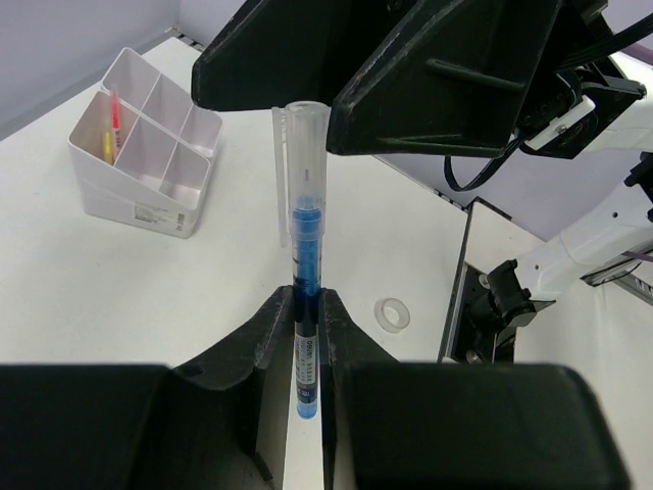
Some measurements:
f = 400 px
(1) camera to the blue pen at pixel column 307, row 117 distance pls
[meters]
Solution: Approximately 0.106 m
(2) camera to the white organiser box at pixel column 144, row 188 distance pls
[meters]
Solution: Approximately 0.474 m
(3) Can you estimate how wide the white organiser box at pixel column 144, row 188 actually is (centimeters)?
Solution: Approximately 17.1 cm
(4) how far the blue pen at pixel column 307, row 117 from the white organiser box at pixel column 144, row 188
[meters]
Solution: Approximately 0.426 m
